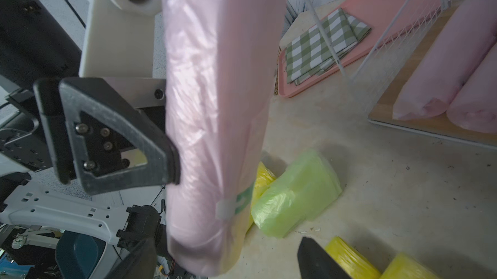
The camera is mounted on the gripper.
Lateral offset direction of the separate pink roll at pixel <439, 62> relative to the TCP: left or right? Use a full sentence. For alignment with the separate pink roll at pixel <439, 62>, the direction of travel is right.
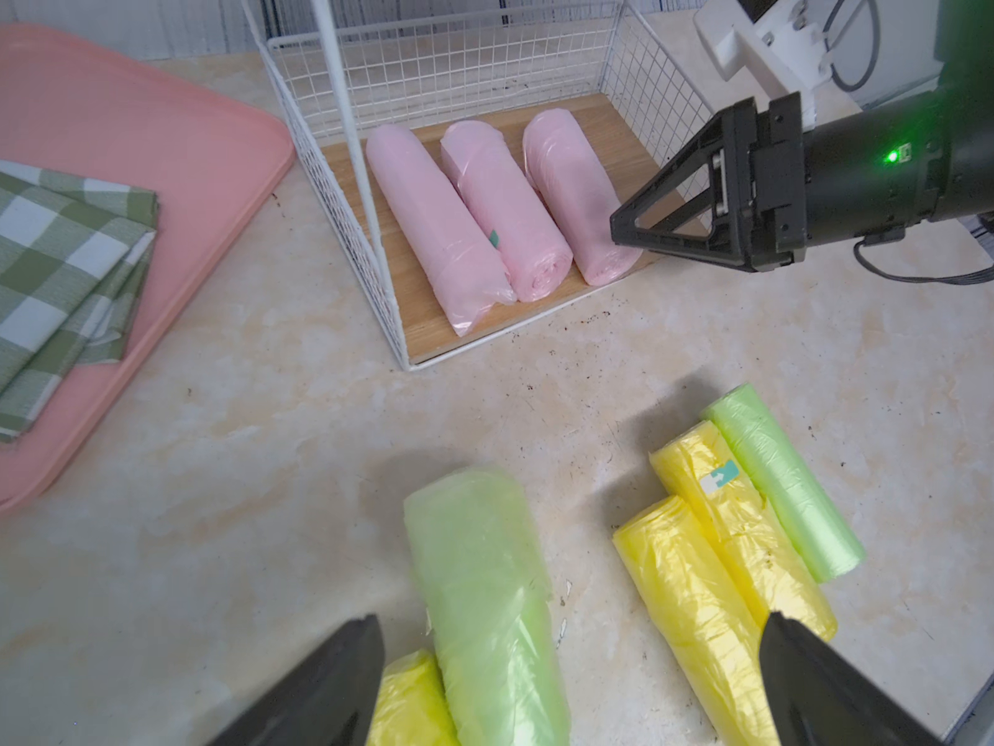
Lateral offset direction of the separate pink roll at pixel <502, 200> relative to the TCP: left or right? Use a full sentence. For alignment with the separate pink roll at pixel <502, 200>, the direction of travel is left.
